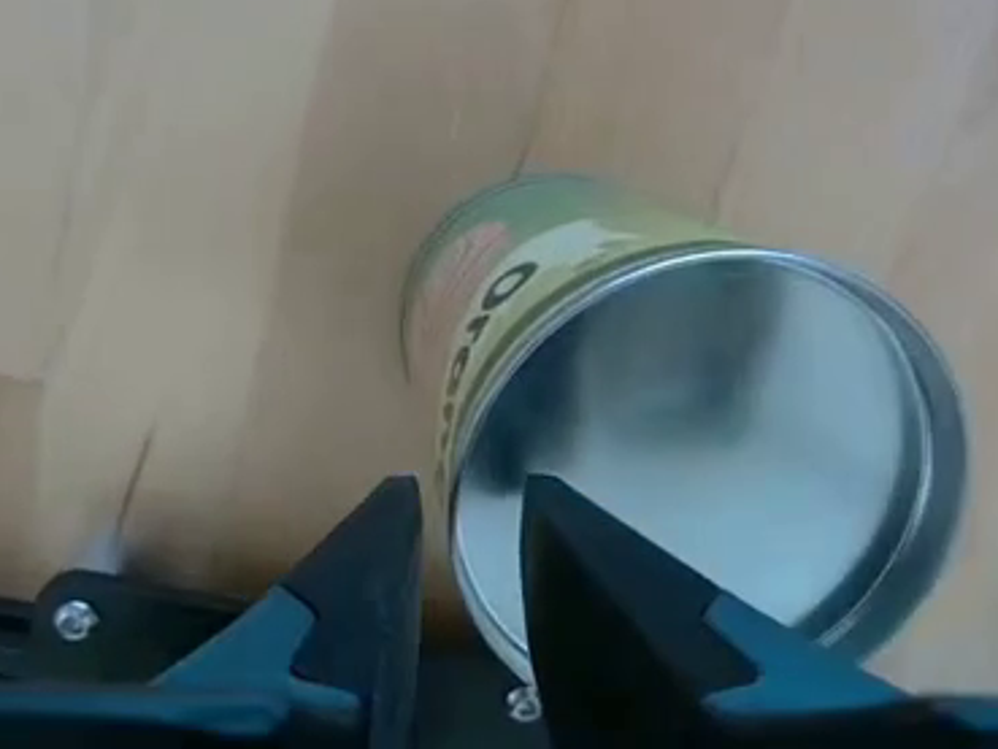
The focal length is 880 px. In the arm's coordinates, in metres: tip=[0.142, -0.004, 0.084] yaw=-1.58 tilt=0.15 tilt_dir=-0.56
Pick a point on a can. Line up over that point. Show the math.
Can: pixel (655, 360)
Where the gripper would land: (462, 509)
Error right in the picture ≈ 0.027 m
Error up in the picture ≈ 0.016 m
Picture right, in the arm's axes = (cos(yaw), sin(yaw)) = (cos(-1.58), sin(-1.58)) = (-0.009, -1.000)
Picture up, in the arm's axes = (-sin(yaw), cos(yaw)) = (1.000, -0.009)
Move = error right · picture right + error up · picture up = 0.027 · (-0.009, -1.000) + 0.016 · (1.000, -0.009) = (0.016, -0.027) m
Target = tip + move = (0.142, -0.004) + (0.016, -0.027) = (0.158, -0.031) m
Distance to move = √(0.016² + (-0.027)²) = 0.031 m
Lined up before the move (within 0.02 m)? 0.031 ≥ 0.02, so no
